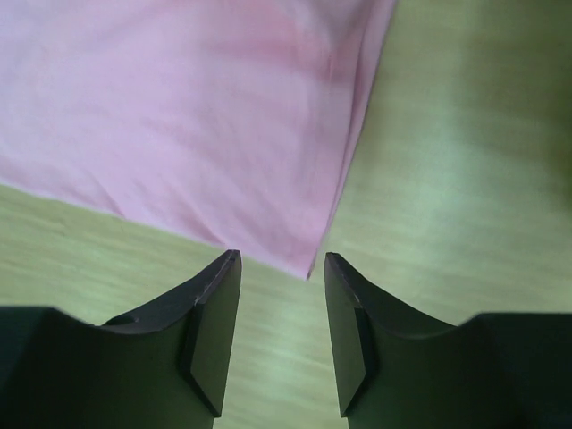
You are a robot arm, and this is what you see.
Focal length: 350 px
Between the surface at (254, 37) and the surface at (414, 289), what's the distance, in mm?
182
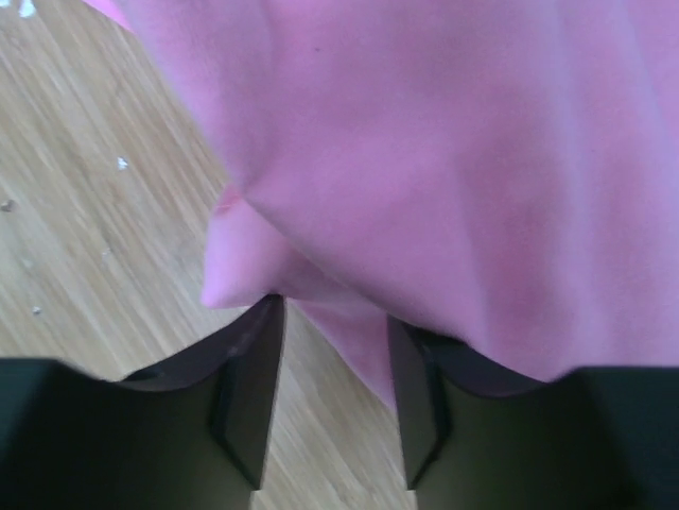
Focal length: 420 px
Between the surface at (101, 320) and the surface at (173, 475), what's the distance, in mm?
139
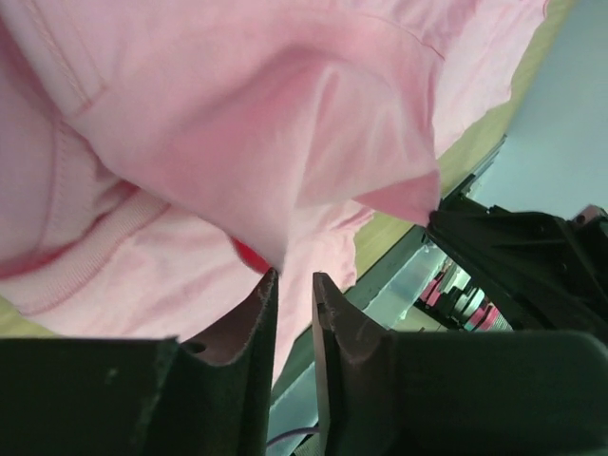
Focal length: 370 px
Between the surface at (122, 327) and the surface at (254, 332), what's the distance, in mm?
113
